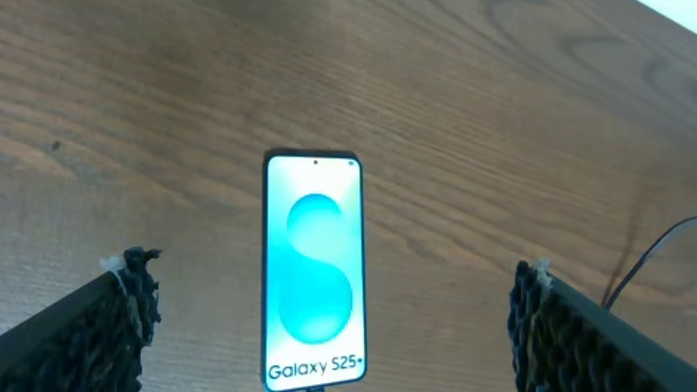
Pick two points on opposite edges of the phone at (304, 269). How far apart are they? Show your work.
Actual span ~ 7.4 cm
Endpoints: (262, 269), (363, 269)
Apparent span = 363 - 262 = 101 px
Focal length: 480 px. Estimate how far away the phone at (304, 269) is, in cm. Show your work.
Distance from the camera = focal length * actual span / apparent span = 480 * 7.4 / 101 = 35.2 cm
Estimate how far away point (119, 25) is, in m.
0.318
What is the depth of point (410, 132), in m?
0.399
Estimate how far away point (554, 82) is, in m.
0.485
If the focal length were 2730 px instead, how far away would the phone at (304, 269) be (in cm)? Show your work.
Distance from the camera = focal length * actual span / apparent span = 2730 * 7.4 / 101 = 200.0 cm
